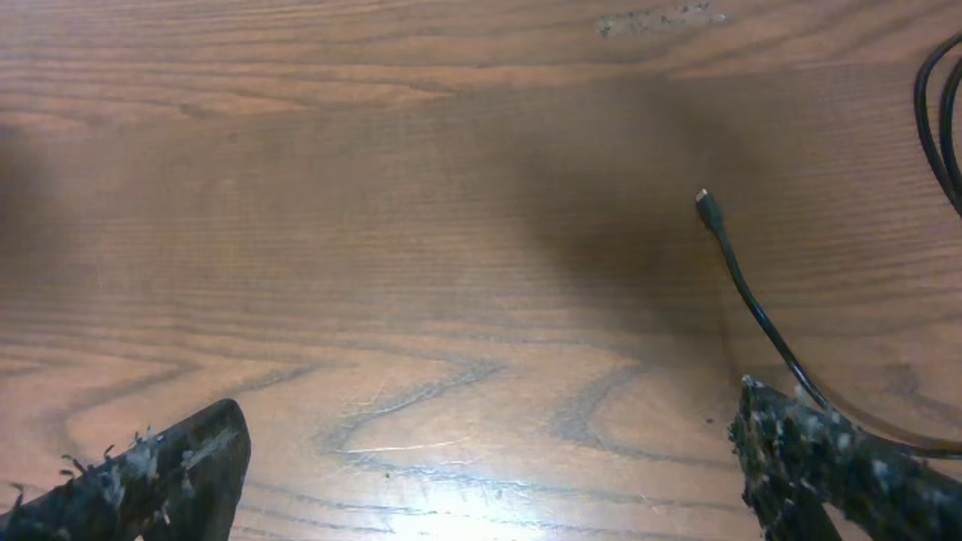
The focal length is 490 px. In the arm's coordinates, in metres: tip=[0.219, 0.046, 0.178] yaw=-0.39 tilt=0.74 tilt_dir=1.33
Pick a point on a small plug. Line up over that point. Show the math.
Small plug: at (702, 199)
Going straight down, the gripper lands at: (521, 429)
Offset right in the picture ≈ 0.110 m
Offset up in the picture ≈ 0.130 m
Picture right, in the arm's axes = (cos(yaw), sin(yaw)) = (cos(-0.39), sin(-0.39)) = (0.925, -0.380)
Picture up, in the arm's axes = (-sin(yaw), cos(yaw)) = (0.380, 0.925)
Move = offset right × picture right + offset up × picture up = 0.110 × (0.925, -0.380) + 0.130 × (0.380, 0.925) = (0.151, 0.078) m
Target = tip + move = (0.219, 0.046) + (0.151, 0.078) = (0.370, 0.124) m
Length of the move = √(0.151² + 0.078²) = 0.170 m
Lined up before moving (within 0.02 m)? 0.170 ≥ 0.02, so no
